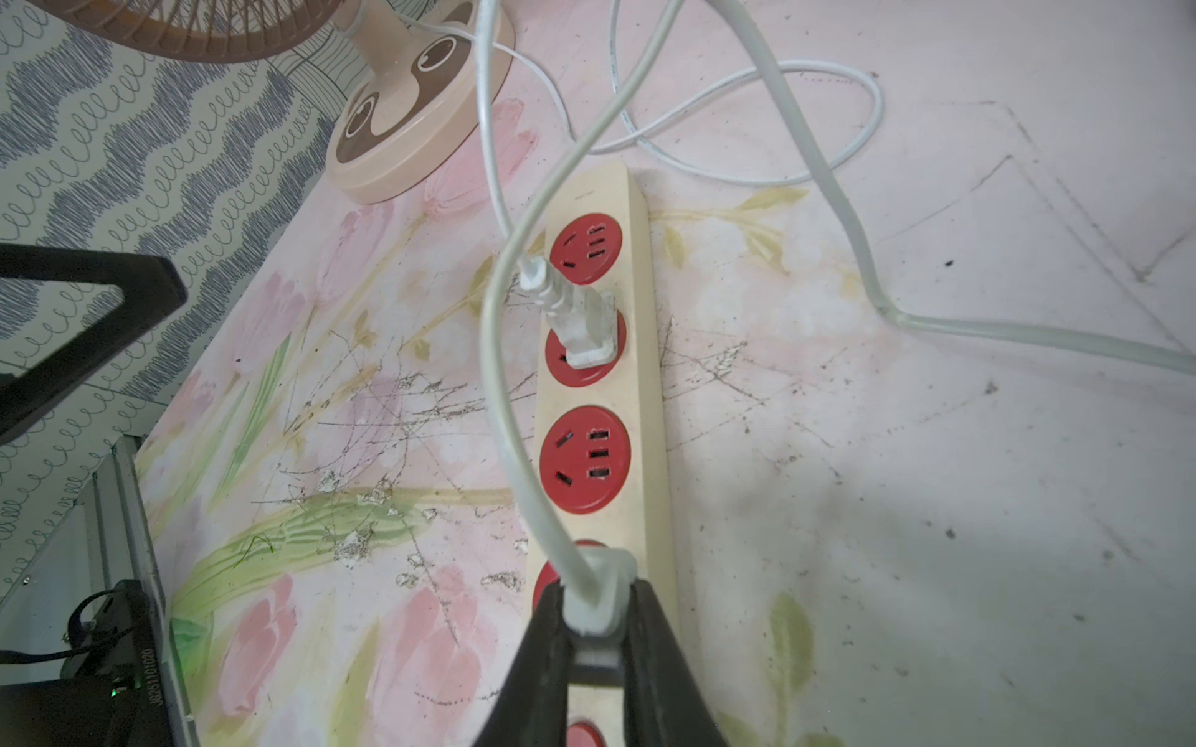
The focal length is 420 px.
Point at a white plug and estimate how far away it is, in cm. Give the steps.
Position in the image: (583, 320)
Edges: (549, 262), (611, 362)
Size in the image = sqrt((611 - 549)^2 + (362 - 262)^2) = 118 px
Actual size: about 4.2 cm
Depth = focal length * actual size / size in the image = 420 * 4.2 / 118 = 14.9 cm
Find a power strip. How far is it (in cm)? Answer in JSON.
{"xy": [600, 408], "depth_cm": 15.8}
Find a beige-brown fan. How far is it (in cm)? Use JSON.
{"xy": [408, 115], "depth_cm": 34.5}
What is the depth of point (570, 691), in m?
0.13
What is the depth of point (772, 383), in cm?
16.3
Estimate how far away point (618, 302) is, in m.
0.17
